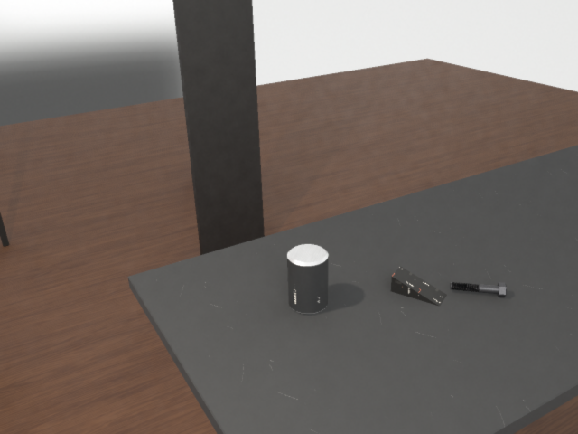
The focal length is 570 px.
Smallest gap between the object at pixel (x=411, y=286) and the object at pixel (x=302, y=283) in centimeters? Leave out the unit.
12.7
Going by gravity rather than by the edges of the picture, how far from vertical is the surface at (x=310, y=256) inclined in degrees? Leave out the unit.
90
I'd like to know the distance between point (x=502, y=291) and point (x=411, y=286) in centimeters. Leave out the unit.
16.7
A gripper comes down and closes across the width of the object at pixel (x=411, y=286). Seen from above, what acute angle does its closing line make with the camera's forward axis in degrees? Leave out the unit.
32
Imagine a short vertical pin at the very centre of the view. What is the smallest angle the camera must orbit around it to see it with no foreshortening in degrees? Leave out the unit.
26
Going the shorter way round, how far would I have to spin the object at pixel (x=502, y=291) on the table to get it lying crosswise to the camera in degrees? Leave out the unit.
11
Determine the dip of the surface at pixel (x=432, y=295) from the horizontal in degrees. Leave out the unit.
19
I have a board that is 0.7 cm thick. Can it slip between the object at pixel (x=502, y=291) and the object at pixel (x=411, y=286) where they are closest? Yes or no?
yes
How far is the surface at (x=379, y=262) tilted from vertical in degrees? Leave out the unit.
90
